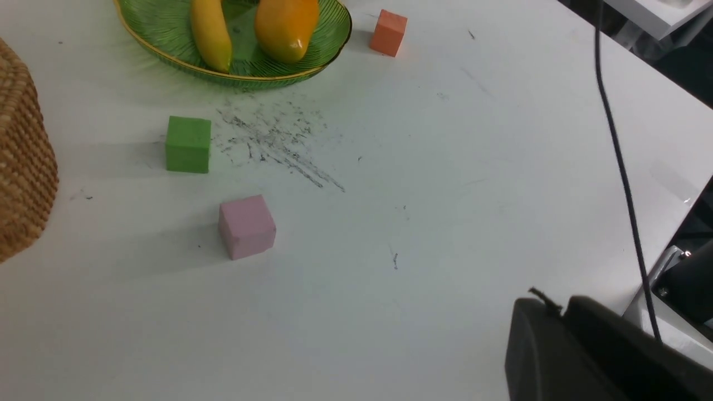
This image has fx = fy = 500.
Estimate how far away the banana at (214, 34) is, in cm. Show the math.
True size ≈ 3.4 cm
Edges: (194, 40), (227, 32)
Size in the image = √((227 − 194)² + (40 − 32)²) = 34 px
Depth = focal length × true size / size in the image = 500 × 3.4 / 34 = 50.0 cm
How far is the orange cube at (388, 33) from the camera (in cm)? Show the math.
True size ≈ 3.5 cm
Edges: (375, 28), (402, 38)
Size in the image = √((402 − 375)² + (38 − 28)²) = 29 px
Depth = focal length × true size / size in the image = 500 × 3.5 / 29 = 60.3 cm
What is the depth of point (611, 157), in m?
0.665
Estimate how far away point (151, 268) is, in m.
0.389
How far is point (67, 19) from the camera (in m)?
0.522
